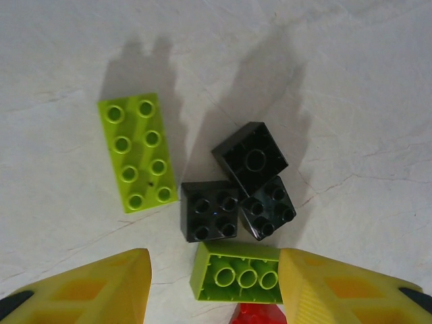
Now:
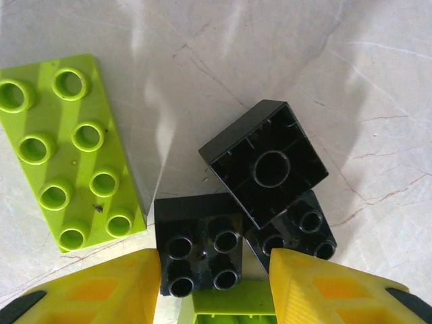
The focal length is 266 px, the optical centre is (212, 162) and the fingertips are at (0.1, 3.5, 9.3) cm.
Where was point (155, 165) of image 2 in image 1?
[183, 160]
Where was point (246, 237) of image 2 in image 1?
[239, 205]
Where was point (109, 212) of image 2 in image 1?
[158, 186]
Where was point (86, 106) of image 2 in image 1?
[151, 121]
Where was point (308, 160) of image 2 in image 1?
[276, 156]
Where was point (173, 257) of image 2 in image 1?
[198, 212]
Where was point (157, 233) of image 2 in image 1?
[188, 197]
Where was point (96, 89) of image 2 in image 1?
[157, 112]
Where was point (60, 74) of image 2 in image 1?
[141, 103]
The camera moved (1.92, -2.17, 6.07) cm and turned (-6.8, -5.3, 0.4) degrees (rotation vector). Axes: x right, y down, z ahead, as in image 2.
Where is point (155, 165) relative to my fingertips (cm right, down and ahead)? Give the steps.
In image 1: (183, 160)
Lens distortion: small
Corrected for the turn = (183, 160) rotated by (6.8, 5.3, -0.4) degrees = (207, 128)
Shift in x = 207 - 155 = 52 px
Pixels from centre = 207 - 212 = -5 px
Depth = (focal length · move right - pixels from centre · move ahead) / shift = (266 · 1.92 - (-5) · 6.07) / 52 = (510.72 - (-30.35)) / 52 = 541.07 / 52 = 10.4 cm
Right of the camera = (x - centre x) · depth / focal length = (155 - 212) · 10.4 / 266 = -2.2 cm
Down from the camera = (y - centre y) · depth / focal length = (165 - 162) · 10.4 / 266 = 0.1 cm
From the fingertips = (right, down, depth) - fingertips = (-2.2, 0.1, 10.4) - (0.1, 3.5, 9.3) = (-2.3, -3.4, 1.1) cm
If I closed now, would that point be between the fingertips? no
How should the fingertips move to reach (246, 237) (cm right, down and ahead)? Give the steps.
In image 1: (239, 205)
Lens distortion: small
Corrected for the turn = (239, 205) rotated by (6.8, 5.3, -0.4) degrees = (264, 173)
Shift in y = 173 - 237 = -64 px
Pixels from centre = 173 - 162 = 11 px
Depth = (focal length · move down - pixels from centre · move ahead) / shift = (266 · (-2.17) - 11 · 6.07) / (-64) = (-577.22 - 66.77) / (-64) = -643.99 / (-64) = 10.1 cm
Right of the camera = (x - centre x) · depth / focal length = (246 - 212) · 10.1 / 266 = 1.3 cm
Down from the camera = (y - centre y) · depth / focal length = (237 - 162) · 10.1 / 266 = 2.8 cm
From the fingertips = (right, down, depth) - fingertips = (1.3, 2.8, 10.1) - (0.1, 3.5, 9.3) = (1.2, -0.7, 0.8) cm
If I closed now, would that point be between the fingertips? maybe
